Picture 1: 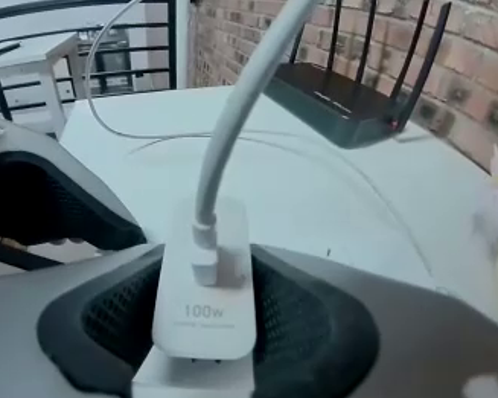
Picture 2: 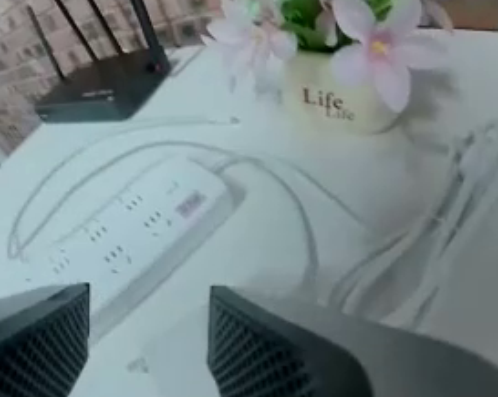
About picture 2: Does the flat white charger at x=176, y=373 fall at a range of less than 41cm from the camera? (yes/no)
Yes.
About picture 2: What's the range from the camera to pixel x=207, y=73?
I'd say 40.5cm.
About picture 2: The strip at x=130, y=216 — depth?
About 21.8cm from the camera.
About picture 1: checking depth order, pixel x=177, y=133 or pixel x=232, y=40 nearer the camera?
Pixel x=177, y=133 sits closer.
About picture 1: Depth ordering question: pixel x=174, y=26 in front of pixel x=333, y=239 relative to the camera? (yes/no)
No.
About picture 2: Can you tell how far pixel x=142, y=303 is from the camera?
19.6cm.
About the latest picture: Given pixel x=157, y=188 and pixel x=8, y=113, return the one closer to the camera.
Should be pixel x=157, y=188.
